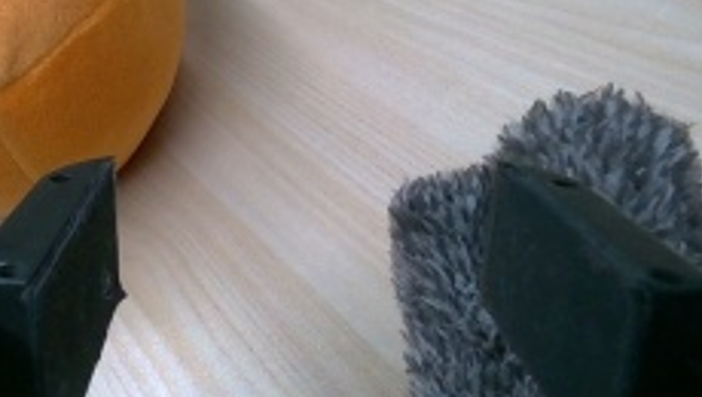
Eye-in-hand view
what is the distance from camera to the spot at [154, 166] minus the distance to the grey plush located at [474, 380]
Just about 10.1 cm.
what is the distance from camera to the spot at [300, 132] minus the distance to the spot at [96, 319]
Just about 12.5 cm.
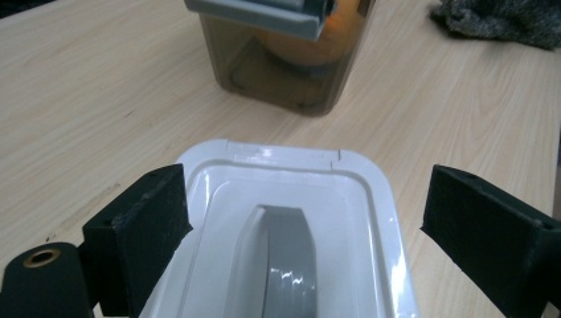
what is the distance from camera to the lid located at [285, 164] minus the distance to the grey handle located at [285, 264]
Just about 8.2 cm.
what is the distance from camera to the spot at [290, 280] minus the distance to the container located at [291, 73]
Just about -9.8 cm.
